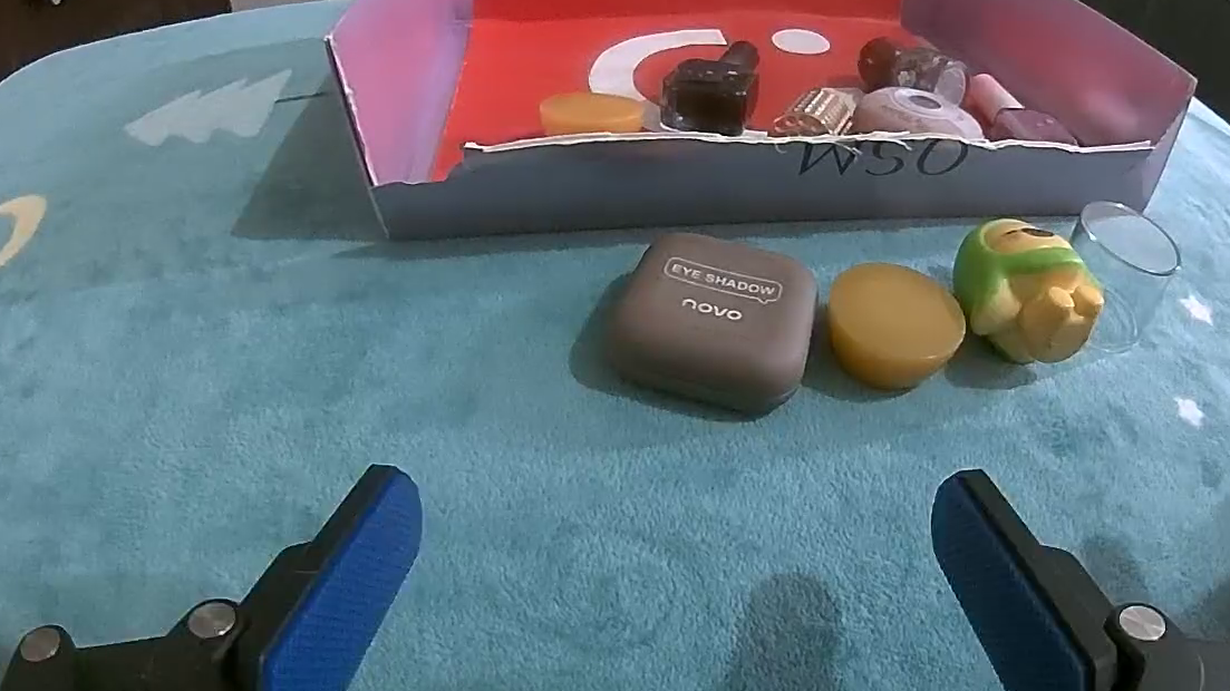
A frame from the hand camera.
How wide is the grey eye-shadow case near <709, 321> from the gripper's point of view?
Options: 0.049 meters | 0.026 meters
0.049 meters
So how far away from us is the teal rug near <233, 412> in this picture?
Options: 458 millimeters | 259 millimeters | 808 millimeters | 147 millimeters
147 millimeters
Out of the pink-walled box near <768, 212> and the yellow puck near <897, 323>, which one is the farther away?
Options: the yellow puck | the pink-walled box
the pink-walled box
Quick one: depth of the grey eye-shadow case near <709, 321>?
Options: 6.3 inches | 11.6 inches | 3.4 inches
6.3 inches
